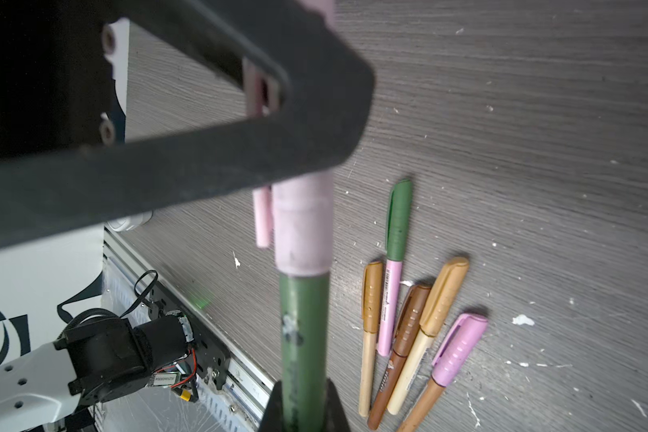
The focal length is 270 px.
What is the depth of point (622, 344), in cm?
15.3
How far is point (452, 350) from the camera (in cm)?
19.4
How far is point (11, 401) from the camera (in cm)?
24.4
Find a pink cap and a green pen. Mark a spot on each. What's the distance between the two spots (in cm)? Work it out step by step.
Pink cap: pixel (466, 331), depth ≈ 18.8 cm
Green pen: pixel (399, 212), depth ≈ 20.5 cm
Difference in the image plane ≈ 8.9 cm
Depth difference = 20.5 - 18.8 = 1.7 cm
Total distance = √(difference in the image plane² + depth difference²) = √(8.9² + 1.7²) = 9.1 cm
